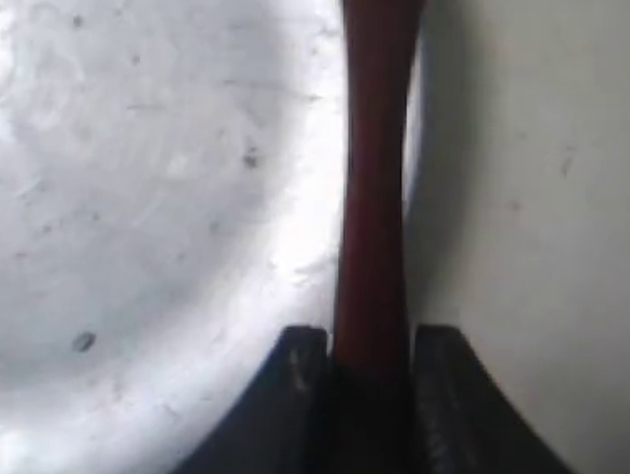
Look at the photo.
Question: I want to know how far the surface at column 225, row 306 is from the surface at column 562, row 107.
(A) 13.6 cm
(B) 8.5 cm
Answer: (B)

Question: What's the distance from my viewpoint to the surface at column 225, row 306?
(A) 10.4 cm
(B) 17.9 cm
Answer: (B)

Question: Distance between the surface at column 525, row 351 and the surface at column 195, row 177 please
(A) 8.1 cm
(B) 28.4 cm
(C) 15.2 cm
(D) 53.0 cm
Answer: (A)

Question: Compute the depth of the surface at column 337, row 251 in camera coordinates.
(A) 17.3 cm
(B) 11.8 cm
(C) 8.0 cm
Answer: (A)

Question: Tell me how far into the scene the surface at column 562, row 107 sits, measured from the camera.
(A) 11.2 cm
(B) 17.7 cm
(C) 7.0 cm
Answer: (B)

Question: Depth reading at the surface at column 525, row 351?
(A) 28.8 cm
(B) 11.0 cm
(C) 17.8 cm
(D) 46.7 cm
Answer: (C)

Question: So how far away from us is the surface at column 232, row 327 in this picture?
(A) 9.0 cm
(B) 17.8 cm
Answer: (B)

